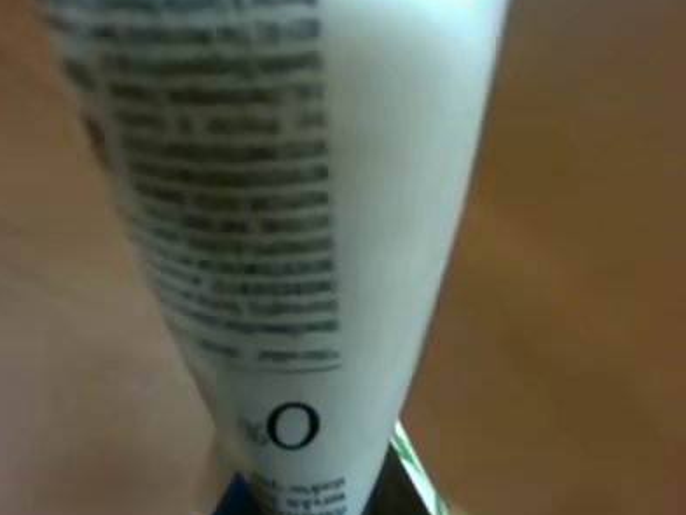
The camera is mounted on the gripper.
[request] What's the range from the camera to the point at x=124, y=262, in m?
[reply] 0.364
[request] As seen in the photo, which lies farther from the camera: the point at x=480, y=313 or the point at x=119, y=264?
[reply] point at x=480, y=313
[request] Measure the point at x=119, y=264 to the point at x=555, y=430, straight line. [m]
[reply] 0.351
